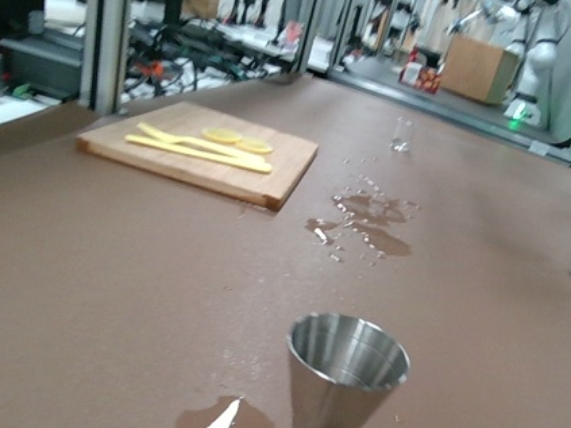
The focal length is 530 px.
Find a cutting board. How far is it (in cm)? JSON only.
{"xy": [184, 119], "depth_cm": 77.7}
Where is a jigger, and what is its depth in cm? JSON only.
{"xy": [348, 365], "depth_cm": 20.8}
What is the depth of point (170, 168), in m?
0.59
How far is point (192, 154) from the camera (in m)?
0.64
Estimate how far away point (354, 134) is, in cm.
115.7
